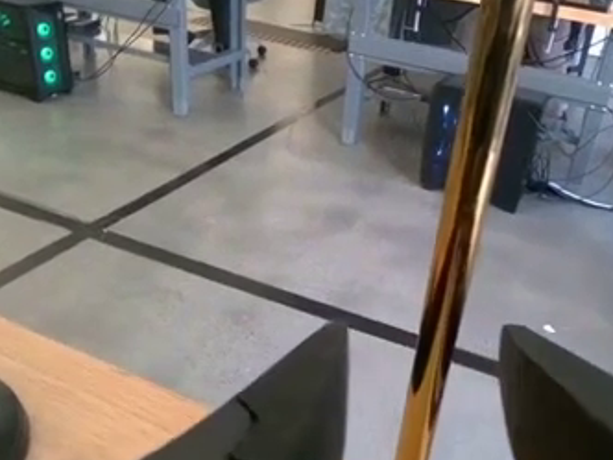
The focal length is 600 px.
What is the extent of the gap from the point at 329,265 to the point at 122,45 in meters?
2.298

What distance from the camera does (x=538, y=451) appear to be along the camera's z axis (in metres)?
0.083

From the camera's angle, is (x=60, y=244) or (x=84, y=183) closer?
(x=60, y=244)

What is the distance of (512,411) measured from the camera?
9.4 centimetres

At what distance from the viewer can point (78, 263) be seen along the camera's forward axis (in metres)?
2.028

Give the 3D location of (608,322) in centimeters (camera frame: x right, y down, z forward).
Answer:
(98.4, 30.1, 185.0)

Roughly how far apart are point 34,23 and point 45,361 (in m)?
3.393

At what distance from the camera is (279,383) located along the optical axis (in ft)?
0.260

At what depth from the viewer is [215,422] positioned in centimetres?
6.9

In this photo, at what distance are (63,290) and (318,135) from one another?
1.613 m

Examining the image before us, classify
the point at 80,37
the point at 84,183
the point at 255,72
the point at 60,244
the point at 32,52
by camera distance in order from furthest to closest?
the point at 255,72 > the point at 80,37 > the point at 32,52 > the point at 84,183 > the point at 60,244

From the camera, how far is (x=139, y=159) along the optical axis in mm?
2745

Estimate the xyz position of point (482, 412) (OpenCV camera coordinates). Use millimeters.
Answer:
(458, 474, 1501)

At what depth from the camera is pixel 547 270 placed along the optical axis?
6.904ft

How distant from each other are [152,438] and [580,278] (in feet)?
7.053

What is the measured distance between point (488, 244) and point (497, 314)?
0.443m

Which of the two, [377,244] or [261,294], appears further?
[377,244]

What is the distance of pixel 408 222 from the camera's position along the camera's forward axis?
2.384 meters

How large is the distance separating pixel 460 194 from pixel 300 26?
543.0 centimetres

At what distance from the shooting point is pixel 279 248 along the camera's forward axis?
2.167 meters

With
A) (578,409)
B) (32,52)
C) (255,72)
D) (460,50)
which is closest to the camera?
(578,409)

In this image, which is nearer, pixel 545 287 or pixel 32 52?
pixel 545 287

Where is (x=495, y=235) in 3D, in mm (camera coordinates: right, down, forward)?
(756, 22, 2324)
